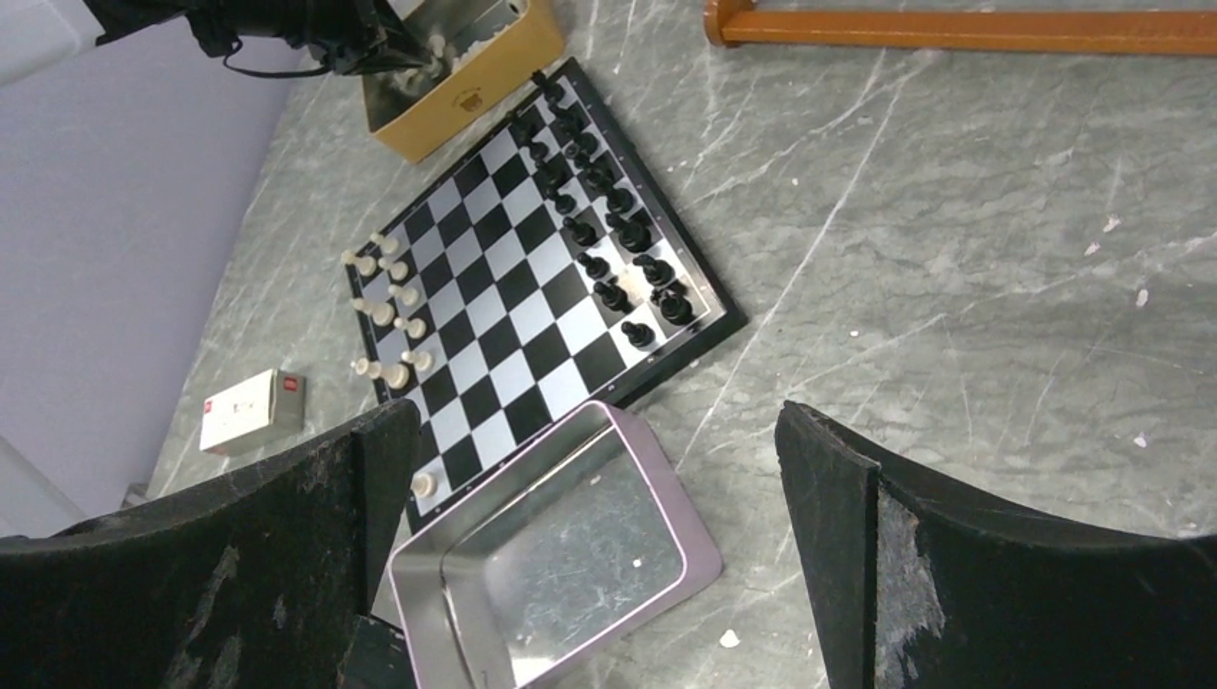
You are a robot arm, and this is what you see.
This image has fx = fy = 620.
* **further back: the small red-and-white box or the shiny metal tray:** The small red-and-white box
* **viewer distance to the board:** 44.3 centimetres
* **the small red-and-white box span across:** 6.1 centimetres
